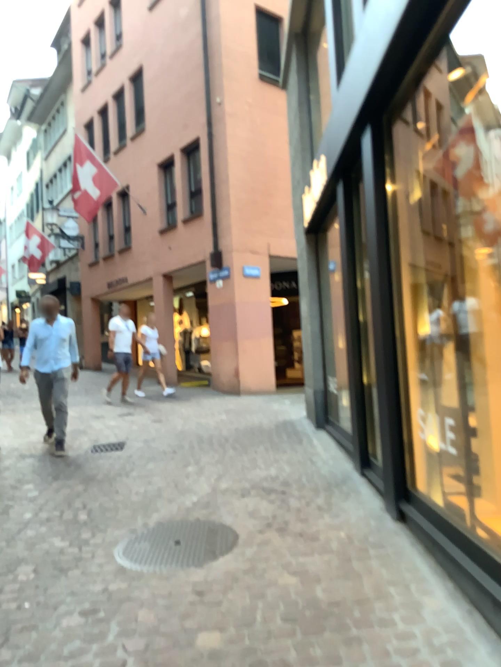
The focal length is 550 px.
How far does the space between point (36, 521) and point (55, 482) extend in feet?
2.85

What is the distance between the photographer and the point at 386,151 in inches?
134

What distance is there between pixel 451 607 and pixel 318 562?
70cm

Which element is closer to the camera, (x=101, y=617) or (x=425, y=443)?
(x=101, y=617)

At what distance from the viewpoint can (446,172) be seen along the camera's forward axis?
349 cm

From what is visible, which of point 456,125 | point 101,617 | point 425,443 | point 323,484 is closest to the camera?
point 101,617

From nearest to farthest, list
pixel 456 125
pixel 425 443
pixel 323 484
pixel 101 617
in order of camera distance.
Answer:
pixel 101 617, pixel 425 443, pixel 456 125, pixel 323 484

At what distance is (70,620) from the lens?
94.3 inches

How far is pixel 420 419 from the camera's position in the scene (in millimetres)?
2883

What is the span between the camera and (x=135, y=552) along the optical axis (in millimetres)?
3057

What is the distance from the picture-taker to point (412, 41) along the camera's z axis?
2.81m

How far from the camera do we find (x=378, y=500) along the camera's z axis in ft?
11.9

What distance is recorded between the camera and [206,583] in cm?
266

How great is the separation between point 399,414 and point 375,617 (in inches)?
51.2

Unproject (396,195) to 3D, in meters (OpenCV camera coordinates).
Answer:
(0.91, -0.81, 3.43)

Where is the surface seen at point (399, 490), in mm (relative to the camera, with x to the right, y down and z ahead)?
(890, 973, 3283)

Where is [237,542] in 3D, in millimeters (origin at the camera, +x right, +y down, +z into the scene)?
(-68, 1224, 3133)

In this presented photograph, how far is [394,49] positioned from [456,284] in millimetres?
1449

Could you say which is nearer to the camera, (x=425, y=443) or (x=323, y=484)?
(x=425, y=443)

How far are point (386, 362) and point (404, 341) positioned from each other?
0.85ft

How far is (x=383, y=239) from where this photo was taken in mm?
3445

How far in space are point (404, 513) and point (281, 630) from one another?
1.18 metres
